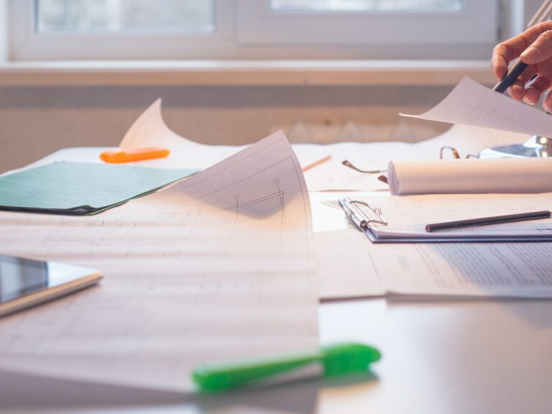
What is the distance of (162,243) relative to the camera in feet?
2.22

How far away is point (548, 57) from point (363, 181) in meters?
0.30

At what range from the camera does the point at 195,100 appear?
2.04 m

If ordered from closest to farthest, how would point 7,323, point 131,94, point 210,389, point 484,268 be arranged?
point 210,389, point 7,323, point 484,268, point 131,94

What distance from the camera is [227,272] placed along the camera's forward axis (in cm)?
58

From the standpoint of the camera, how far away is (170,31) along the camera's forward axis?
222 centimetres

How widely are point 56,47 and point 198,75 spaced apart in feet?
1.90

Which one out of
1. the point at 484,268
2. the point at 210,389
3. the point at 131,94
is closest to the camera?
the point at 210,389

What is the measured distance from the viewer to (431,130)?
204 centimetres

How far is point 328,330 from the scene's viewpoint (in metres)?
0.49

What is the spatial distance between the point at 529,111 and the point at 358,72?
1.29m

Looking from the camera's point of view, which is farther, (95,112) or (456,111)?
(95,112)

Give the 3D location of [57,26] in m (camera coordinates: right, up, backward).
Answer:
(-0.70, 0.58, -2.24)

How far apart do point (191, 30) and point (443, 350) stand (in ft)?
6.32

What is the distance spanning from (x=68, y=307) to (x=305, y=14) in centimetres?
182

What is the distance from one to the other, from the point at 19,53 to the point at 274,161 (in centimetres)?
165

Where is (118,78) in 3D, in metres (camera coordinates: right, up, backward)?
(-0.44, 0.36, -1.93)

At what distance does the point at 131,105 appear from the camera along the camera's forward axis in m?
2.04

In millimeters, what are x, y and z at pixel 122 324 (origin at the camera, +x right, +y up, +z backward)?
(-102, -78, -467)

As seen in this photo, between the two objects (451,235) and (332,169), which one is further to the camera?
(332,169)

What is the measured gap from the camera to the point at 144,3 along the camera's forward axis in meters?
2.21

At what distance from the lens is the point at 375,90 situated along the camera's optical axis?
2039 mm

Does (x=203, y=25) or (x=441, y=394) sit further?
(x=203, y=25)
